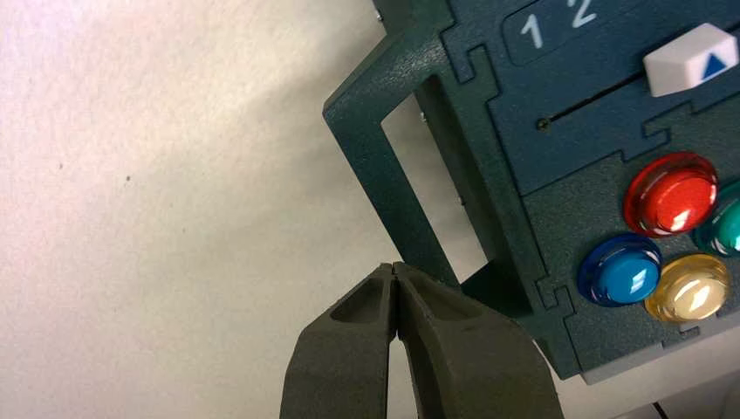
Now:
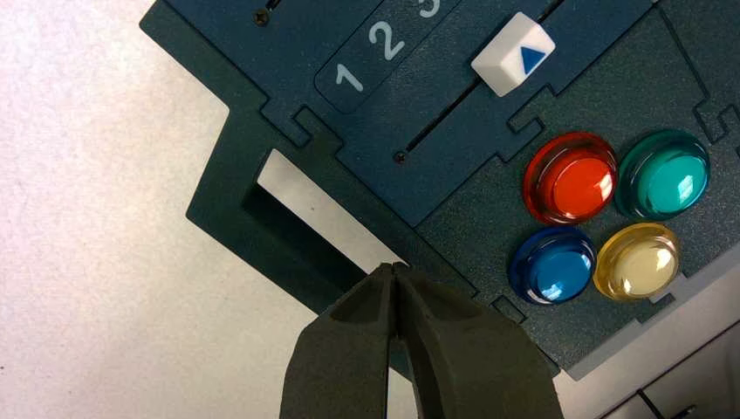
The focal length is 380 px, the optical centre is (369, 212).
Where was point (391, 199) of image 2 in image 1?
moved
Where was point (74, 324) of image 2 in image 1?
[230, 150]
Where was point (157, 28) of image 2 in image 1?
out of view
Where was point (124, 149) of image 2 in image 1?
out of view
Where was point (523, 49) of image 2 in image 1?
moved
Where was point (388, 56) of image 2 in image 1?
moved
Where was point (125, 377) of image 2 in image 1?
[249, 228]
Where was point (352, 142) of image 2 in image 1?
moved
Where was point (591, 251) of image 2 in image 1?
moved
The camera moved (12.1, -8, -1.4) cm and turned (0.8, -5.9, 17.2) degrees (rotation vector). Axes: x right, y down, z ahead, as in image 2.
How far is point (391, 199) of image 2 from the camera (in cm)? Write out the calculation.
In image 1: it moved, so can't triangulate
Depth by eye ≈ 12.4 cm
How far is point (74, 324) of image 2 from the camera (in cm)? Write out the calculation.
In image 1: (230, 150)
Lens distortion: small
With the camera's turn undone = (230, 150) rotated by (-0.8, 5.9, -17.2) degrees = (262, 194)
Disparity in x = 262 - 74 = 188 px
Pixels from centre = 262 - 369 = -107 px
Depth = (focal length * move right - pixels from centre * move ahead) / disparity = (380 * 12.1 - (-107) * (-1.4)) / 188 = (4598 - 149.8) / 188 = 4448.2 / 188 = 23.7 cm
